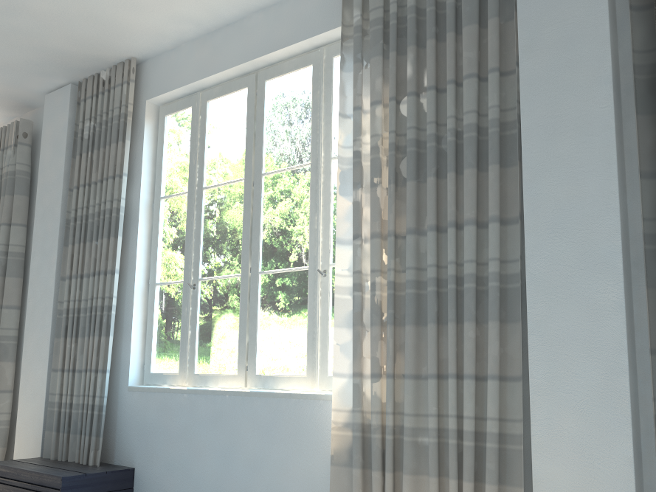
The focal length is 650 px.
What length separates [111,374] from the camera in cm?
446

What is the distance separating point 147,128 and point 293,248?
166cm

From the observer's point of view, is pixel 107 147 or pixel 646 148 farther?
pixel 107 147

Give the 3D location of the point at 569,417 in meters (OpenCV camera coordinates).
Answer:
(0.91, 0.65, 2.44)

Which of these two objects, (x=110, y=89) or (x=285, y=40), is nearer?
(x=285, y=40)

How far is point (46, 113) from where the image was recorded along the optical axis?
533 centimetres

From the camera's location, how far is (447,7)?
313 cm

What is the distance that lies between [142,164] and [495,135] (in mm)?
2693

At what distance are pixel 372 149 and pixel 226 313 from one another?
4.74ft

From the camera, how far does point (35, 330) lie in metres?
4.92

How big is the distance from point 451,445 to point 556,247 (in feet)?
3.04

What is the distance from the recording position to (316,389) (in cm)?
347

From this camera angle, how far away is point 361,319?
3.13m

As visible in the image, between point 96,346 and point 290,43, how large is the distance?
92.7 inches

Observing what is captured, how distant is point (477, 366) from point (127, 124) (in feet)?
10.1

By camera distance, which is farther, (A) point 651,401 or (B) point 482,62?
(B) point 482,62

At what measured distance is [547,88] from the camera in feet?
8.91

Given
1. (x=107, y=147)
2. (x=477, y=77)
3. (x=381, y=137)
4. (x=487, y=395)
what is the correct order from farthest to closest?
(x=107, y=147), (x=381, y=137), (x=477, y=77), (x=487, y=395)

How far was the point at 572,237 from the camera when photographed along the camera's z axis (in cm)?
255

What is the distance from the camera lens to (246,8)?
409 centimetres

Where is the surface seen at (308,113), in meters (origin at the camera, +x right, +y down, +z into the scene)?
(-0.12, -0.77, 3.85)

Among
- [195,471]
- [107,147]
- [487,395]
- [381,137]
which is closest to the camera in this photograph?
[487,395]

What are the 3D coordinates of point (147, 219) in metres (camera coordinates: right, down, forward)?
(-1.26, -0.18, 4.60)
